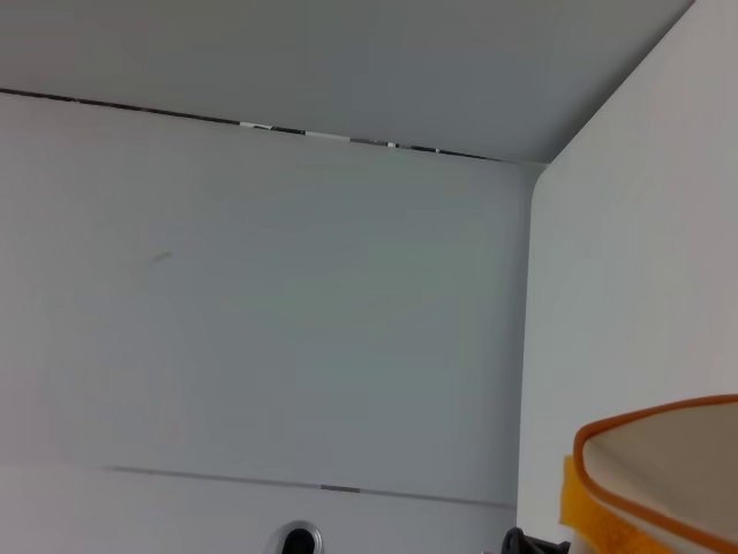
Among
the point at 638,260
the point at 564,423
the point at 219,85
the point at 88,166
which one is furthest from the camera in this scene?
the point at 88,166

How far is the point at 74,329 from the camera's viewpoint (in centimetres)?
81.1

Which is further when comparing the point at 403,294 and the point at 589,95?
the point at 403,294

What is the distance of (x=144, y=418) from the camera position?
804mm

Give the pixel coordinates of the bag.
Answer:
[669, 463]

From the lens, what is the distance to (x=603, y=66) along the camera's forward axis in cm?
61.8

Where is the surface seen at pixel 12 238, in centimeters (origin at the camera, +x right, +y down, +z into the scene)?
(-42.5, -4.7, 82.2)

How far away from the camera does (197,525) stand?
0.792 meters

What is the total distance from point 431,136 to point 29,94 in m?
0.482

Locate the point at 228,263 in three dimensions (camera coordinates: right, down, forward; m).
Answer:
(-0.178, -0.018, 0.843)

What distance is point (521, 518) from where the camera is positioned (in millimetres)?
755

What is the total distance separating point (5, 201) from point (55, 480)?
32.8 centimetres

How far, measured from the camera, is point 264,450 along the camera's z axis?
815 mm

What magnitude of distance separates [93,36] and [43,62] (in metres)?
0.112

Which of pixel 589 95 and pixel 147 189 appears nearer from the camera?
pixel 589 95

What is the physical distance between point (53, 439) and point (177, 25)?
0.471m

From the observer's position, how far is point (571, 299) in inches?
27.08

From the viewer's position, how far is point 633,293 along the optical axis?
0.550 metres
